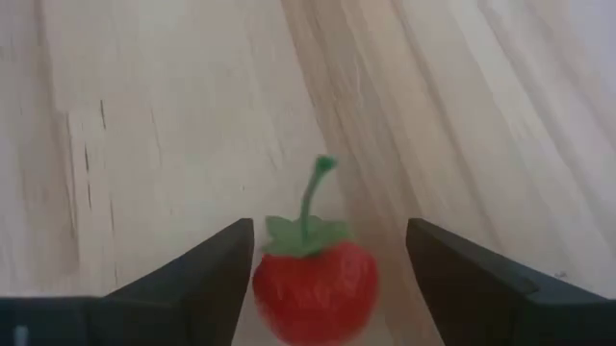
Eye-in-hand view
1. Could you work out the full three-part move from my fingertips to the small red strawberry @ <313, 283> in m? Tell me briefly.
Go 0.008 metres to the left, 0.006 metres down and 0.022 metres back.
